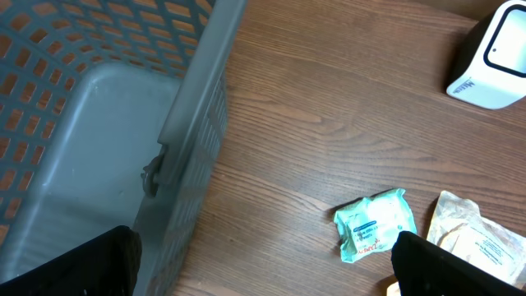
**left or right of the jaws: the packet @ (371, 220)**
Right, that's it.

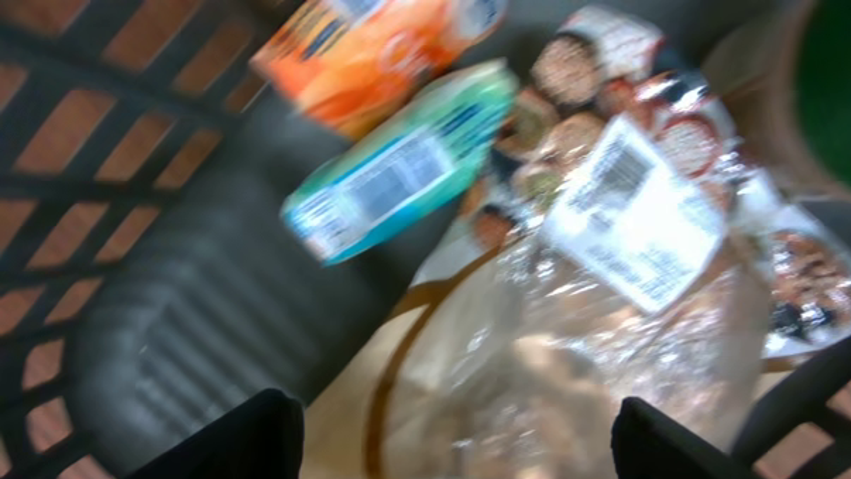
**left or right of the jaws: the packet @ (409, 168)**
Left, that's it.

